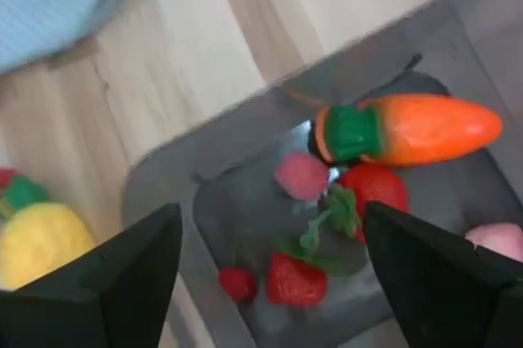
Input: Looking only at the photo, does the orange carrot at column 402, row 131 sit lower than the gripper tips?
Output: no
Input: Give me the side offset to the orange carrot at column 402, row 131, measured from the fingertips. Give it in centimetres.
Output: 7.1 centimetres to the right
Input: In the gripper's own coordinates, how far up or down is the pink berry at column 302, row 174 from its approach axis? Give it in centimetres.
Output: 2.3 centimetres down
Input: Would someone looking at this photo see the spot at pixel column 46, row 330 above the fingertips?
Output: no
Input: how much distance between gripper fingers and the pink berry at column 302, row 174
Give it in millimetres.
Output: about 90 millimetres
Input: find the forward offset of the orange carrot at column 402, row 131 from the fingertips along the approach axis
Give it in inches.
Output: about 3.0 inches
